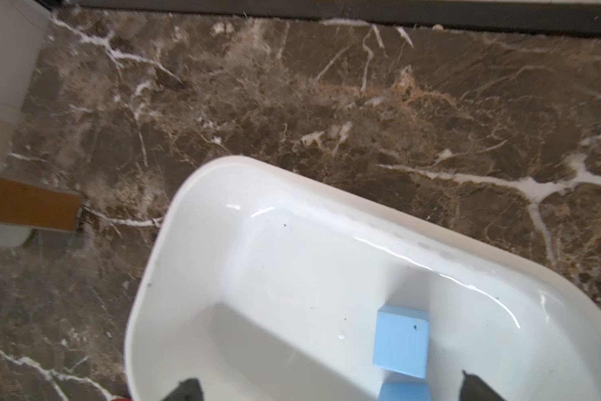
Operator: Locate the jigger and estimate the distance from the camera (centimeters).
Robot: I can't tell, because I don't see any jigger.
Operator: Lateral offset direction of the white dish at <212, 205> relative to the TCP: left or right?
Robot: Left
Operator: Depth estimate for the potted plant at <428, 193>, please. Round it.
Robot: This photo doesn't show any potted plant.
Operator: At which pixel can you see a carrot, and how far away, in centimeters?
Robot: This image doesn't seem to have a carrot in it.
